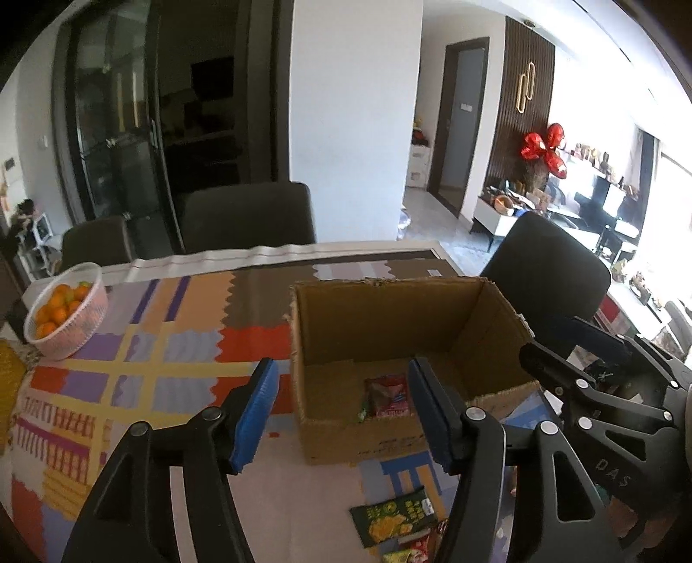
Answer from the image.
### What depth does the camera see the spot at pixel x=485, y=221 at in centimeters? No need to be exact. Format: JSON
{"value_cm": 208}

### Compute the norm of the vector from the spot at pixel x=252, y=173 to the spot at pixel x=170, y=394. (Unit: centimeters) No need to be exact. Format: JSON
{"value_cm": 138}

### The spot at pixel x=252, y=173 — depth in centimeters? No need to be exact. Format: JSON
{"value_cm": 136}

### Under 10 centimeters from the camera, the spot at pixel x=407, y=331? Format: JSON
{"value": false}

